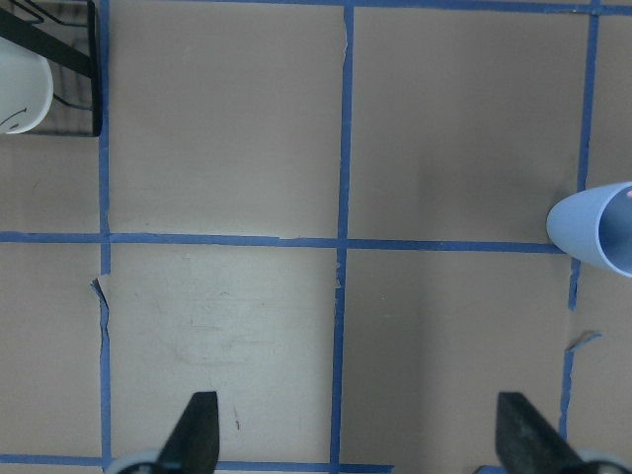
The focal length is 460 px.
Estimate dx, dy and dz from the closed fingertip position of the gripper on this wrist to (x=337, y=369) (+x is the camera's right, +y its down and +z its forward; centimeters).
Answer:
(0.7, 7.9, 31.7)

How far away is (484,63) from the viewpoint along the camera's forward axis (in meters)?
0.45

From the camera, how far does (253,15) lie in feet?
1.47

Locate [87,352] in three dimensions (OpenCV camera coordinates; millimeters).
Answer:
(-239, 117, 473)

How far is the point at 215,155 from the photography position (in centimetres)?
45.9

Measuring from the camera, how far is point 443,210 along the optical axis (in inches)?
18.30

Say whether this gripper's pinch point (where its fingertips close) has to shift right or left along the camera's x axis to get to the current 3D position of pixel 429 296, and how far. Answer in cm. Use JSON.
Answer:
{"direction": "right", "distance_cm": 10.1}

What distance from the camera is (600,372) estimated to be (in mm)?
479

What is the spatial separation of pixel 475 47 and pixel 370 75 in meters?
0.11

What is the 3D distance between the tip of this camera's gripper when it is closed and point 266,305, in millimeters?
318

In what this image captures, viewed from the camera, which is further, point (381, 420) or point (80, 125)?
point (381, 420)

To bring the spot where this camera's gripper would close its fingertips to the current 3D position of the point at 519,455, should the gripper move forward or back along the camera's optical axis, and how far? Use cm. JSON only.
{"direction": "back", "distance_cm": 3.2}

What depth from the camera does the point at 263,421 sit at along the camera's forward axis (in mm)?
481

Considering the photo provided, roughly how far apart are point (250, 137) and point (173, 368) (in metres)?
0.25

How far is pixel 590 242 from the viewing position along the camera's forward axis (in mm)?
373

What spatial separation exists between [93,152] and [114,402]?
0.26 m

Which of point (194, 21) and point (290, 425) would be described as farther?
point (290, 425)

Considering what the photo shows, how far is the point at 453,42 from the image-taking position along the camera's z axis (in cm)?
45.2

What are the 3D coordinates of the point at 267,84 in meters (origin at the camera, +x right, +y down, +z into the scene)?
(-0.051, -0.153, 0.454)

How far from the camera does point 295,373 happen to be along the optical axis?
0.48m

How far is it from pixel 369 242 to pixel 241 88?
0.20 meters

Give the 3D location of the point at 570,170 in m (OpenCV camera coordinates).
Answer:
(0.254, -0.069, 0.462)

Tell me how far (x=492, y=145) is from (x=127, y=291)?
1.306 feet

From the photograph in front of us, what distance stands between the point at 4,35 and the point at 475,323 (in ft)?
1.54

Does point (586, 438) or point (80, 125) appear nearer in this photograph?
point (80, 125)
